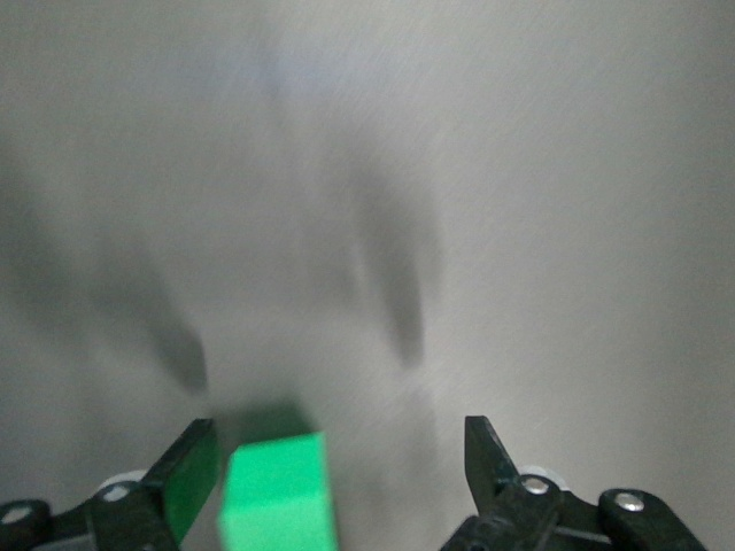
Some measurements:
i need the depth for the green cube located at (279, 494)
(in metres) 0.146 m
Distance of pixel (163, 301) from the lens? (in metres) 0.164 m
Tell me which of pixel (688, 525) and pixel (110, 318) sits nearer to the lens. Pixel (110, 318)
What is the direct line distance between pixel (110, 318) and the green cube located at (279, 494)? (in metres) 0.088 m
